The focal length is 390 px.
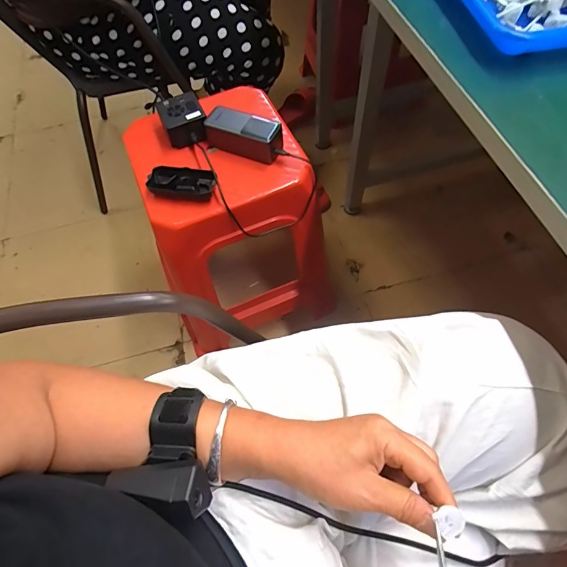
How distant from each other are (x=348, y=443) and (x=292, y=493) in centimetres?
9.6

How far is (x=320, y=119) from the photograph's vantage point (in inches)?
53.20

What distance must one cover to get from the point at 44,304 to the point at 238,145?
0.435m

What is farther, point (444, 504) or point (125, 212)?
point (125, 212)

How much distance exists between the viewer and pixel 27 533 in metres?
0.185

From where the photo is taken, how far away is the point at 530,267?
1.091 m

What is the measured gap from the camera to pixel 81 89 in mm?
1012

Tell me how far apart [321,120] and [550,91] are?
1.099 m

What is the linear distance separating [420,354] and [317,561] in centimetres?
17.9

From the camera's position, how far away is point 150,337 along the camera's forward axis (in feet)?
3.414

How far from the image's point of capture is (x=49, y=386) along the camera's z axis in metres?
0.293

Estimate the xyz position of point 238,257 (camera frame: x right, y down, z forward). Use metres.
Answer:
(-0.133, -0.076, 1.145)

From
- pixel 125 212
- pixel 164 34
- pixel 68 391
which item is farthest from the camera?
pixel 125 212

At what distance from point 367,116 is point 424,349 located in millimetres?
735

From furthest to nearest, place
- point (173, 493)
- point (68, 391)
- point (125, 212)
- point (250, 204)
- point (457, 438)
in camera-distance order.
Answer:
point (125, 212) > point (250, 204) > point (457, 438) > point (68, 391) > point (173, 493)

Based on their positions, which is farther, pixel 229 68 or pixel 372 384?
pixel 229 68

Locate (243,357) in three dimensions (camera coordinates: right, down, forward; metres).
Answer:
(-0.045, 0.083, 0.433)

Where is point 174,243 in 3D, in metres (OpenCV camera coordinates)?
(-0.181, -0.066, 0.643)

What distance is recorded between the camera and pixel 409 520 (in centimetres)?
26.0

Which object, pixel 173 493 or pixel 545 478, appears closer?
pixel 173 493

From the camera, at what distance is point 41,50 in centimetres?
90.3

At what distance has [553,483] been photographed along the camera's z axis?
327 millimetres

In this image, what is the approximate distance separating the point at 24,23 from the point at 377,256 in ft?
3.356
